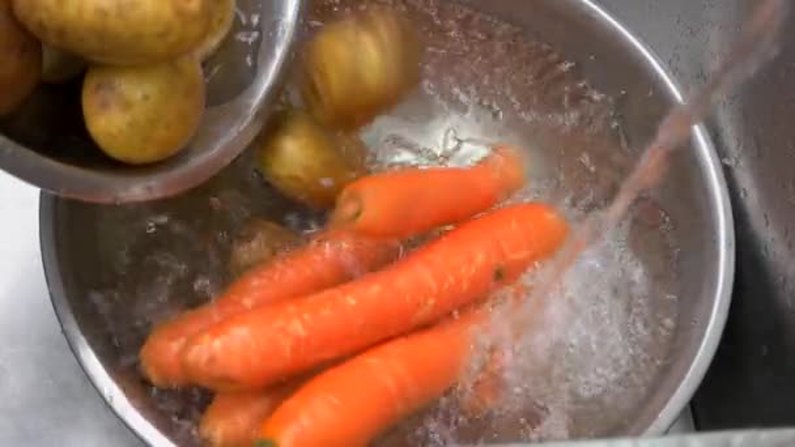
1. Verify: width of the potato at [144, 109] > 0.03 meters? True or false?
True
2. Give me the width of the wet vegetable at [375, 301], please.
roughly 0.032 meters
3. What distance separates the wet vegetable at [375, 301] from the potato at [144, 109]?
0.151 meters
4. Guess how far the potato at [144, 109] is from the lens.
The potato at [144, 109] sits about 0.624 meters away.
